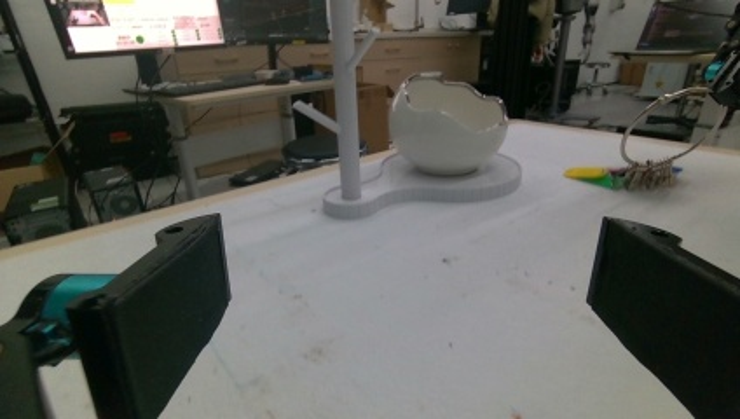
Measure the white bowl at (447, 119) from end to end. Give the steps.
Actual size ≈ 12.7 cm
Edge pixels: (390, 107), (498, 147)
Size in the image = √((498 − 390)² + (147 − 107)²) = 115 px
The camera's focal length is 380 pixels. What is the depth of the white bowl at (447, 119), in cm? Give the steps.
Distance = focal length × actual size / size in the image = 380 × 12.7 / 115 = 42.0 cm
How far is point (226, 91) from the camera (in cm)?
147.4
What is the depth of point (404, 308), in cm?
24.9
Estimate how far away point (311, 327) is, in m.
0.237
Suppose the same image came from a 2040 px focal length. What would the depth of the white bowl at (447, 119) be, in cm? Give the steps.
Distance = focal length × actual size / size in the image = 2040 × 12.7 / 115 = 225.3 cm
